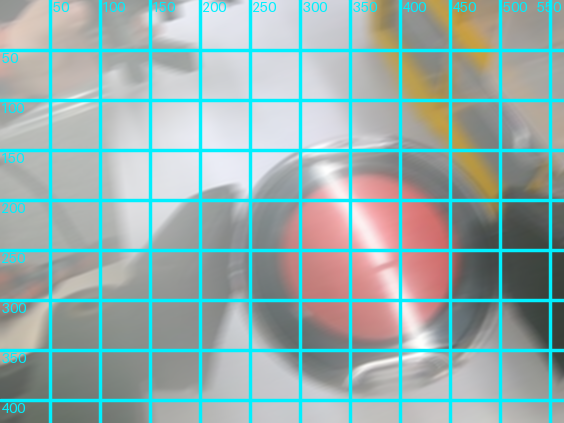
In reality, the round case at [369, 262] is 58 millimeters wide.
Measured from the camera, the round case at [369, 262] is 95 millimeters away.
